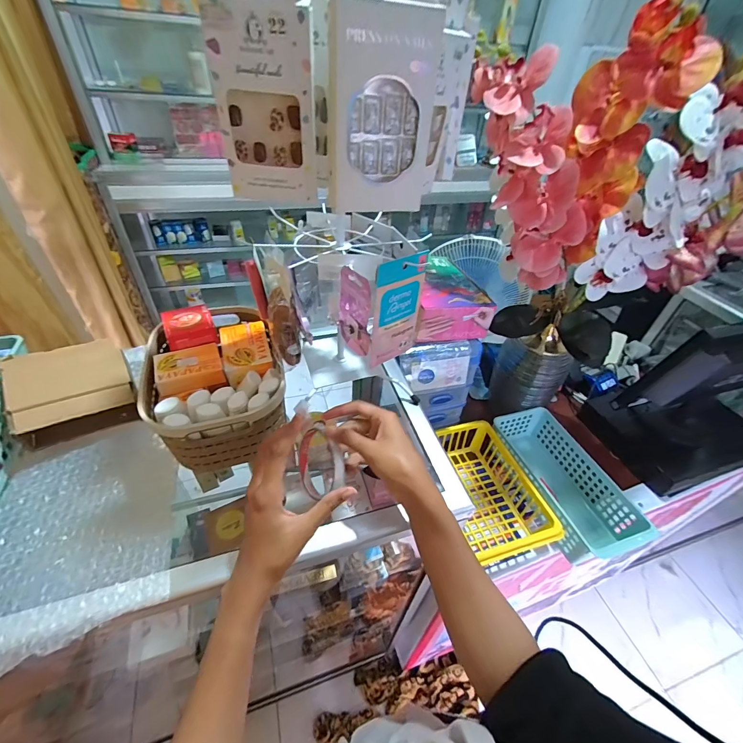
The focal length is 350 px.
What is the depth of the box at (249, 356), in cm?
49.9
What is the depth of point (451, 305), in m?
0.64
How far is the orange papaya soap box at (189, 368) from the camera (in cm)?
44.6
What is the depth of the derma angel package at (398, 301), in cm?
44.7
